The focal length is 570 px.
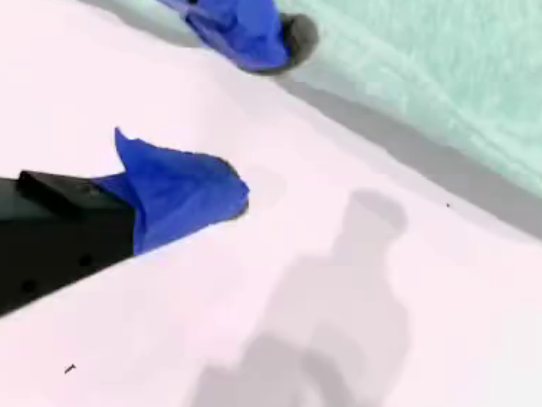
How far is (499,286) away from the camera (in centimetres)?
12.6

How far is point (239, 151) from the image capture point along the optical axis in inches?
6.82

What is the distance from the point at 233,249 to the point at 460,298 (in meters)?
0.065

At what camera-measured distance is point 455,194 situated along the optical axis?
0.138m

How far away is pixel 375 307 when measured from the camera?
13.9 cm

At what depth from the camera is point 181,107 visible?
0.191 m

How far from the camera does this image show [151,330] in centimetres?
17.0

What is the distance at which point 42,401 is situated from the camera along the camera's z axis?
0.609ft

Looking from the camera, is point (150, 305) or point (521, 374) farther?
point (150, 305)

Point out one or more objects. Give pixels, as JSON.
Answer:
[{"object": "tshirt", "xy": [478, 33]}]

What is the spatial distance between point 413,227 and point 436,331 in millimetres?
26

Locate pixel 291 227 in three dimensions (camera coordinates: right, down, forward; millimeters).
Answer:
(6, 7, 157)

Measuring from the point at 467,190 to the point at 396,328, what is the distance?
3.7 cm

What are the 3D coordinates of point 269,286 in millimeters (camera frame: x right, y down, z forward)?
(0, 23, 155)

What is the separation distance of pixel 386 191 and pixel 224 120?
0.198 ft

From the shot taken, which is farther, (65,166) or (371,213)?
(65,166)

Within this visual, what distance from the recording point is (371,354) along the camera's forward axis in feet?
0.446
